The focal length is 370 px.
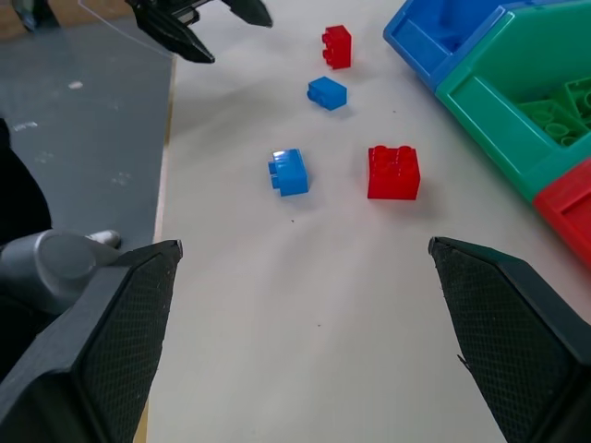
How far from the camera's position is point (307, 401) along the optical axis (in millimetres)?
165

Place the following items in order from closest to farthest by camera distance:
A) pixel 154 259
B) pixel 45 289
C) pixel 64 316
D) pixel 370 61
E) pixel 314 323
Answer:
pixel 64 316 → pixel 154 259 → pixel 314 323 → pixel 45 289 → pixel 370 61

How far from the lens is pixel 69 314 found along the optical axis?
6.2 centimetres

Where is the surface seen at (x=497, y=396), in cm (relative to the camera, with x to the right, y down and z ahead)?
(4.1, 3.5, 7.2)

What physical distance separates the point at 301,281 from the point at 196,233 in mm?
80

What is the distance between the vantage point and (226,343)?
18.7 cm

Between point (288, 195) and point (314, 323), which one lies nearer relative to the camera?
point (314, 323)

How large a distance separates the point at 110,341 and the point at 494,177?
0.837 feet

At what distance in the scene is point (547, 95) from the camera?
0.923 ft

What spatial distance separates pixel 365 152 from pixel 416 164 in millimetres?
54

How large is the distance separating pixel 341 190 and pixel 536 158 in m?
0.116

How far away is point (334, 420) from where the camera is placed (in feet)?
0.519

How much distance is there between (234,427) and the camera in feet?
0.523

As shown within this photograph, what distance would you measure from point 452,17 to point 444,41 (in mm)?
21

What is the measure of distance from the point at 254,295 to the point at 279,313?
1.8 centimetres

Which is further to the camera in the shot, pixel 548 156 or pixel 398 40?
pixel 398 40

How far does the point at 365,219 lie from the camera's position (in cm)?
23.6

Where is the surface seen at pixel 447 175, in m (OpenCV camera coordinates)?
(0.108, -0.030, 0.252)

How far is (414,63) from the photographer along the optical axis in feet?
1.000

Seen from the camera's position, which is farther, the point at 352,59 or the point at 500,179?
the point at 352,59

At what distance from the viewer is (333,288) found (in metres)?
0.204

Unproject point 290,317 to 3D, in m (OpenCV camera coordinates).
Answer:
(-0.001, 0.052, 0.194)

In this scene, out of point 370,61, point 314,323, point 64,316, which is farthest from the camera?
point 370,61
